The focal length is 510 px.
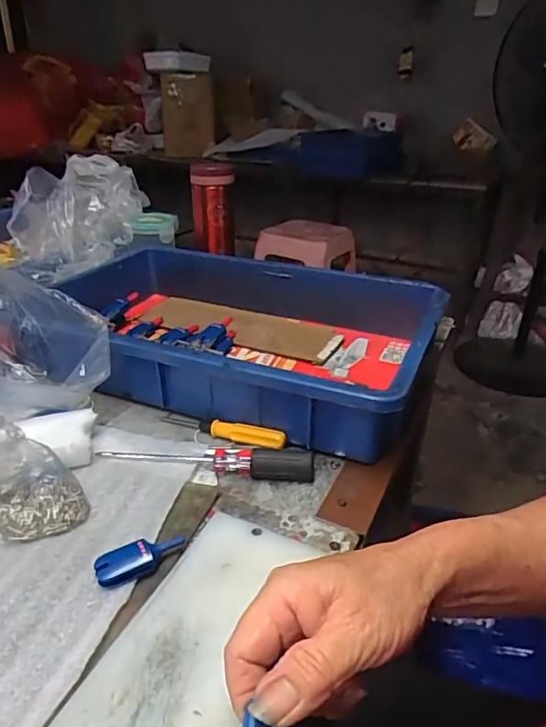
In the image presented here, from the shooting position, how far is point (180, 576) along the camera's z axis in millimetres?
313

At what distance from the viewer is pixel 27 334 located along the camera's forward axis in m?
0.504

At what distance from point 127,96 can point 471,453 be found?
223.7 cm

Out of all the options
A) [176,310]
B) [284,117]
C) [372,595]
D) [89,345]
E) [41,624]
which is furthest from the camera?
[284,117]

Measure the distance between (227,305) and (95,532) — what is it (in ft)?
1.413

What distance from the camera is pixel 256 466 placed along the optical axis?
40.3cm

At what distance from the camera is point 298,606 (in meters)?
0.220

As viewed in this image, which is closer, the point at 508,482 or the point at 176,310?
the point at 176,310

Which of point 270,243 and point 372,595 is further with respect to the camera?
point 270,243

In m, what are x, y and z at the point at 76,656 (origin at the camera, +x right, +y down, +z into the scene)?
(-0.105, 0.157, 0.268)

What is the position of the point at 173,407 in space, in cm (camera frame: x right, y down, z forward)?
(-9.6, 4.2, 49.0)

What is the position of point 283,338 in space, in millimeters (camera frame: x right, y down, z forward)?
(13, -30, 629)

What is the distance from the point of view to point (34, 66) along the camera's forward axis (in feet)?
7.293

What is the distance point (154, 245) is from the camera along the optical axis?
76.0 centimetres

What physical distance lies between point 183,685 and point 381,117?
8.051ft

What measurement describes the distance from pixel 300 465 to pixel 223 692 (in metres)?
0.178

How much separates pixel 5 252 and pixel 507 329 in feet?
7.005

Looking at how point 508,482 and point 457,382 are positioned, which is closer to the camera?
point 508,482

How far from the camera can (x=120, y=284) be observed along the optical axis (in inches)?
27.85

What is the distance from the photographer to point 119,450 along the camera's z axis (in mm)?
432

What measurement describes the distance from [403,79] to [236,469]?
7.613 feet

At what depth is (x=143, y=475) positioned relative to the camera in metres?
0.401

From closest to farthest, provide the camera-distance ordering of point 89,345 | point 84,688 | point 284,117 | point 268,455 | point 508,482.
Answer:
point 84,688 → point 268,455 → point 89,345 → point 508,482 → point 284,117
